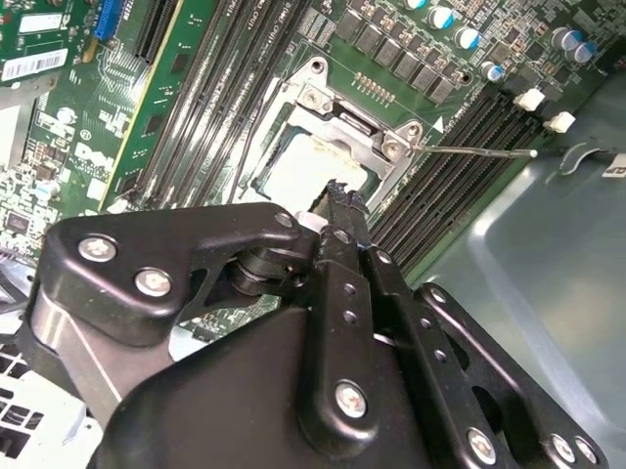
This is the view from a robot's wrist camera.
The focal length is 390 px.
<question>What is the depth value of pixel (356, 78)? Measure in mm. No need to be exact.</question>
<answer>Close to 178 millimetres.</answer>
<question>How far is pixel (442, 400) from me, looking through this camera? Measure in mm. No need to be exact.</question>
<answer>Looks like 71 millimetres.</answer>
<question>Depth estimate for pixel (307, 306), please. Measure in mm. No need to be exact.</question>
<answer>About 93 millimetres.</answer>
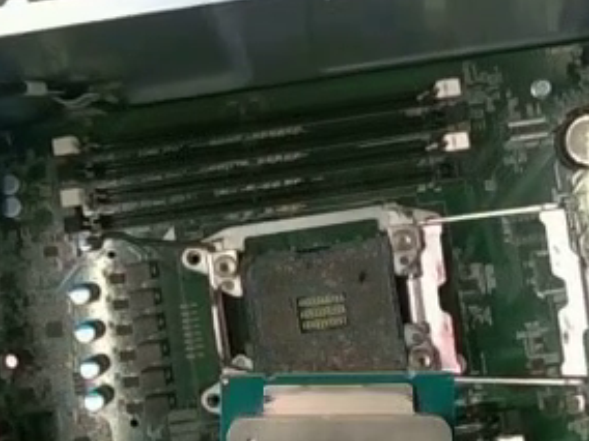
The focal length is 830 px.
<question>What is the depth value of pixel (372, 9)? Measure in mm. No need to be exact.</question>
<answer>Close to 243 millimetres.</answer>
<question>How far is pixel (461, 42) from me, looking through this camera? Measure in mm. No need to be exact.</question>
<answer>Looks like 304 millimetres.</answer>
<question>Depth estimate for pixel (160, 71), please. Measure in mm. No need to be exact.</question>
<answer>About 297 millimetres.</answer>
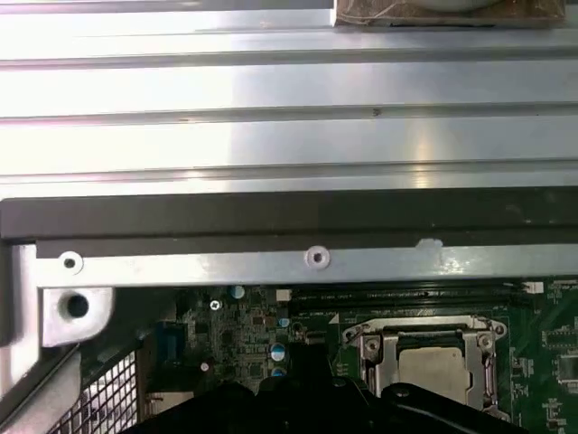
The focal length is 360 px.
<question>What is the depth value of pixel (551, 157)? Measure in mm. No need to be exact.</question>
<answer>Close to 250 millimetres.</answer>
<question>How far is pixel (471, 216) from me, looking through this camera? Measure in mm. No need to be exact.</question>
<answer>Looks like 72 millimetres.</answer>
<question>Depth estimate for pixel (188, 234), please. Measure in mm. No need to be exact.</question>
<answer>About 72 millimetres.</answer>
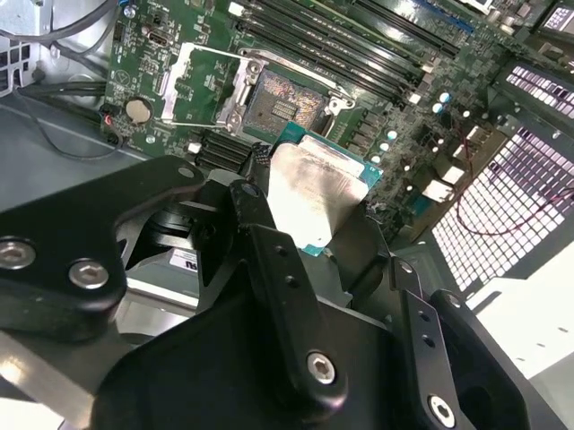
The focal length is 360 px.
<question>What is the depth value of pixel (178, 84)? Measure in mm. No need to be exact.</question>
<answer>Close to 291 millimetres.</answer>
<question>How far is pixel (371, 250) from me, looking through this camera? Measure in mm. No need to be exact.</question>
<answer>Looks like 128 millimetres.</answer>
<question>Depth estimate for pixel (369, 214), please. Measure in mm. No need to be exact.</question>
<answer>About 146 millimetres.</answer>
